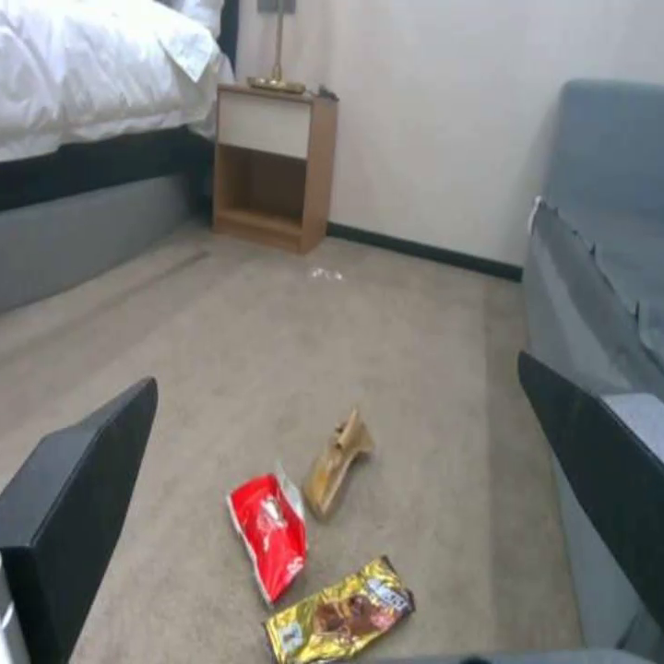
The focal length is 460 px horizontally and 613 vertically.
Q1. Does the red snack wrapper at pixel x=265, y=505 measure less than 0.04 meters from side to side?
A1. no

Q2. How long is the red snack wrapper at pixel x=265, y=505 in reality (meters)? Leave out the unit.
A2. 0.144

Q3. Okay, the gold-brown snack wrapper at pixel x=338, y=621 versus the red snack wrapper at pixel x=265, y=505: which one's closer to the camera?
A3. gold-brown snack wrapper

